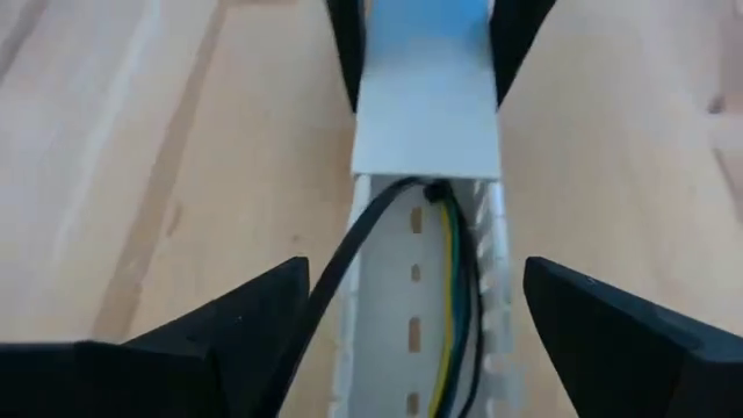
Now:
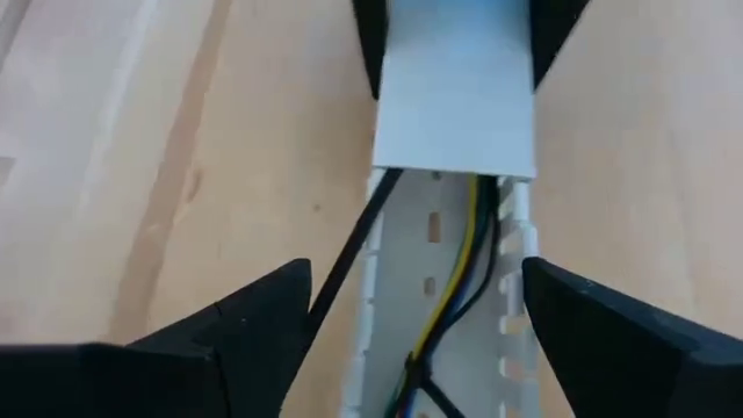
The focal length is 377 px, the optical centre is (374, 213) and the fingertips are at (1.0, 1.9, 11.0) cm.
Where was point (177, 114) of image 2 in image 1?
[159, 152]
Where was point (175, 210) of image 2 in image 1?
[155, 245]
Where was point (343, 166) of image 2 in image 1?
[321, 197]
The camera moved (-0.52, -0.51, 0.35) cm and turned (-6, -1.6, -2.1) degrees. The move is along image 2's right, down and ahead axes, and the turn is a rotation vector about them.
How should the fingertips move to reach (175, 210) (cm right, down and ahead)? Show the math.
Same point in image 1: (155, 245)
Lens distortion: small
Corrected for the turn = (155, 245) rotated by (6, 1.6, 2.1) degrees = (169, 198)
Disparity in y = 198 - 210 = -12 px
Pixels from centre = 198 - 213 = -15 px
Depth = (focal length × move down - pixels from centre × move ahead) / disparity = (377 × (-0.51) - (-15) × 0.35) / (-12) = (-192.27 - (-5.25)) / (-12) = -187.02 / (-12) = 15.6 cm
Right of the camera = (x - centre x) × depth / focal length = (175 - 374) × 15.6 / 377 = -8.2 cm
Down from the camera = (y - centre y) × depth / focal length = (210 - 213) × 15.6 / 377 = -0.1 cm
From the fingertips = (right, down, depth) - fingertips = (-8.2, -0.1, 15.6) - (1.0, 1.9, 11.0) = (-9.2, -2.0, 4.6) cm
If I closed now, would that point be between the fingertips? no
